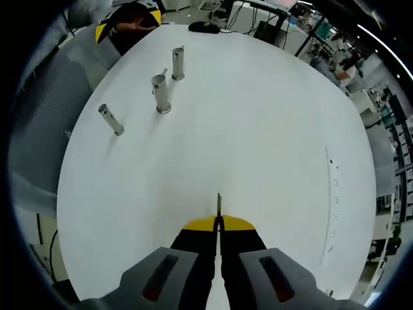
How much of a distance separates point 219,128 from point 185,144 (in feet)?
0.193

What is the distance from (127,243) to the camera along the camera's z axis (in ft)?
0.442

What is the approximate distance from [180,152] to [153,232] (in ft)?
0.393

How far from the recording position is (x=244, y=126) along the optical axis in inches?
8.77

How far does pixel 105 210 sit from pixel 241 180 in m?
0.212

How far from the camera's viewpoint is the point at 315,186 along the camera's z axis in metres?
0.217

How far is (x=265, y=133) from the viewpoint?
227 mm

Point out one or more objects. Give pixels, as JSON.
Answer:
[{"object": "cotter pin", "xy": [219, 201]}]

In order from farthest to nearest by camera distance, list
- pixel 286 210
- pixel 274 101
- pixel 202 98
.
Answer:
pixel 274 101
pixel 202 98
pixel 286 210

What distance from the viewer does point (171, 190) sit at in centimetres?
17.2

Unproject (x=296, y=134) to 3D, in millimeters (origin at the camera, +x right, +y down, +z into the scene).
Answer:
(170, -46, 244)

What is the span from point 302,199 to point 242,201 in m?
0.123

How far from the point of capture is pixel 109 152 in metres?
0.169

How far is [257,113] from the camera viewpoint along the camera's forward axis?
0.238 metres

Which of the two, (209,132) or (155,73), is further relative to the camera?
(155,73)

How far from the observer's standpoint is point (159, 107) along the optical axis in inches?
7.57

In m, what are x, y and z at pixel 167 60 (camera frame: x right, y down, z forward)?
(-0.109, -0.224, 0.248)

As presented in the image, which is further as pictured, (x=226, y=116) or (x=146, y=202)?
(x=226, y=116)
